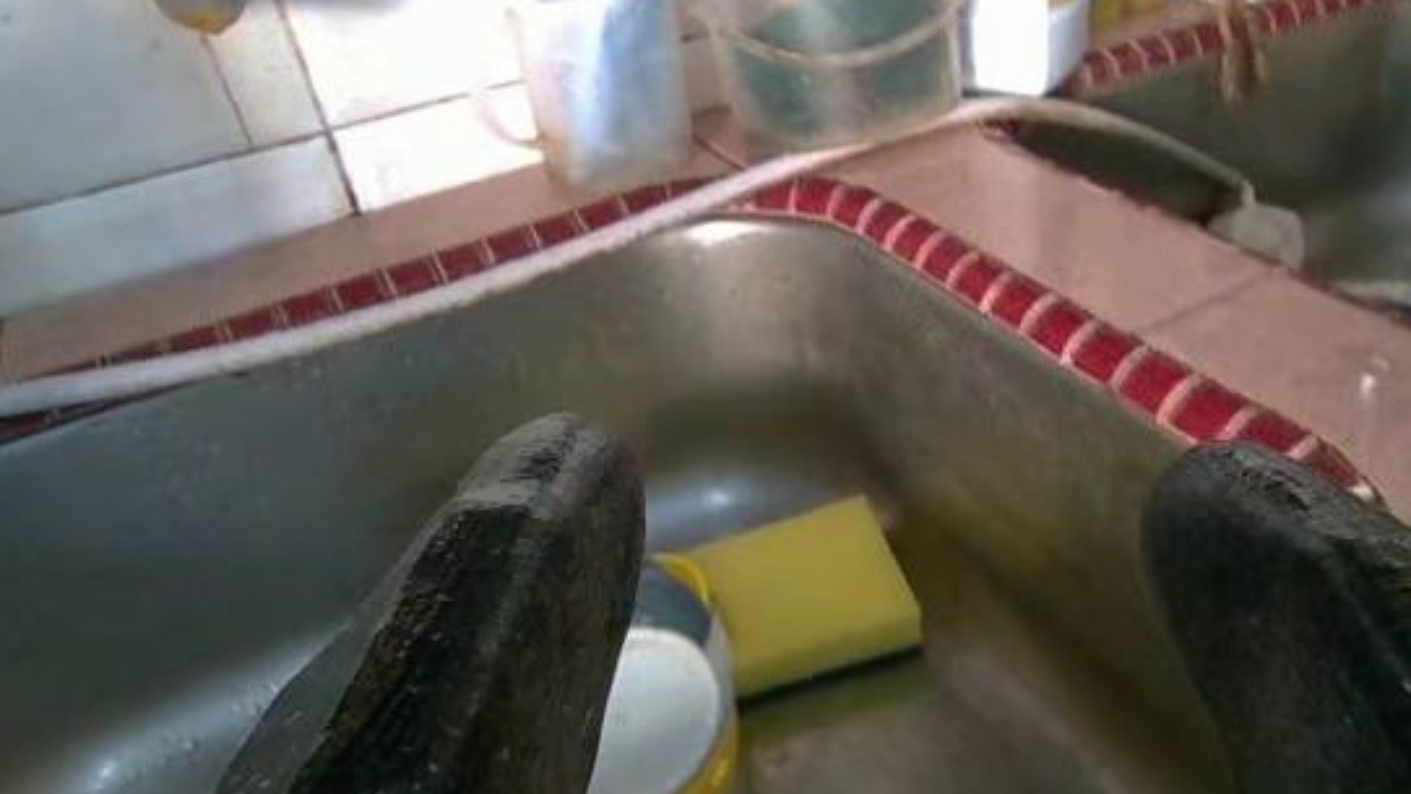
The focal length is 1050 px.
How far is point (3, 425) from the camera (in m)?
0.346
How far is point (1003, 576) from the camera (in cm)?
40.4
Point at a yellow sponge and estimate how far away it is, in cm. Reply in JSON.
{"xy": [808, 589], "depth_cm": 41.1}
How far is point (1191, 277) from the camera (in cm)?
34.3
